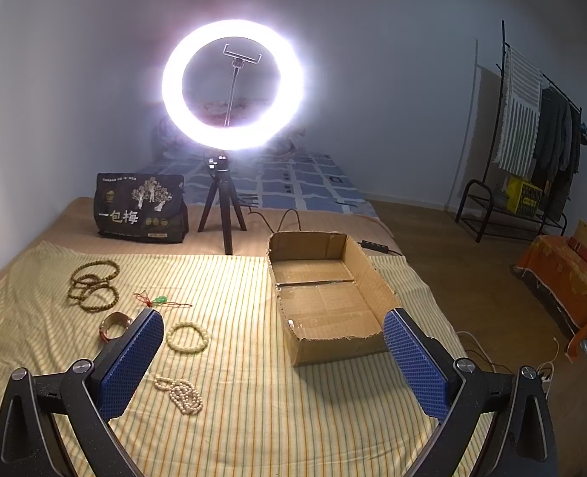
<question>Say whether point (384, 78) is located less than 70 centimetres from the camera that shot this.</question>
<answer>no</answer>
<question>Could you figure out which of point (199, 359) and point (114, 351) is farther away?</question>
<answer>point (199, 359)</answer>
<question>Work out how far point (147, 393) is from point (264, 185). Round it.</question>
<answer>85 centimetres</answer>
<question>Tell me the distance from the viewpoint to point (287, 269). Round it.</question>
<answer>51 centimetres</answer>
<question>Which of point (147, 393) and point (264, 185) is the camera farther from?</question>
<answer>point (264, 185)</answer>
<question>What's the depth of point (226, 381) in this frame? Round it.</question>
<answer>29 centimetres</answer>
